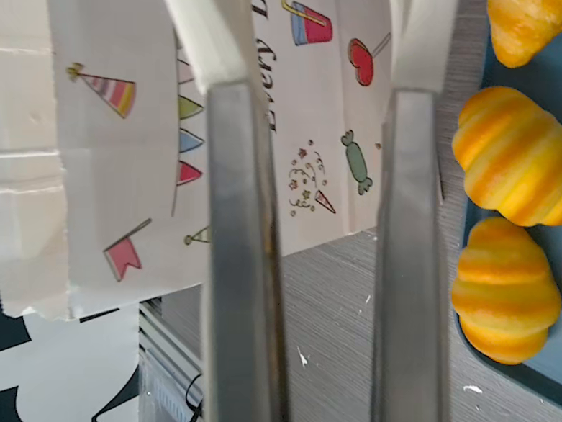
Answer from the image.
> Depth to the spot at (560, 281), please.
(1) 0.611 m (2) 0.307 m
2
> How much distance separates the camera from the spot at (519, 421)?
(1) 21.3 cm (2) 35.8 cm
2
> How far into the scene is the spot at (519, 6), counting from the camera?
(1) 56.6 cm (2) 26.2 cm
2
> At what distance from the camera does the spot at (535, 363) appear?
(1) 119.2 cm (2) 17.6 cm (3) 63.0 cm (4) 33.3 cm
4
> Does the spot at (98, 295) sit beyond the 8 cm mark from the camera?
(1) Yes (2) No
1
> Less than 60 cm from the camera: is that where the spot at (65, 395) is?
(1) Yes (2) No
2
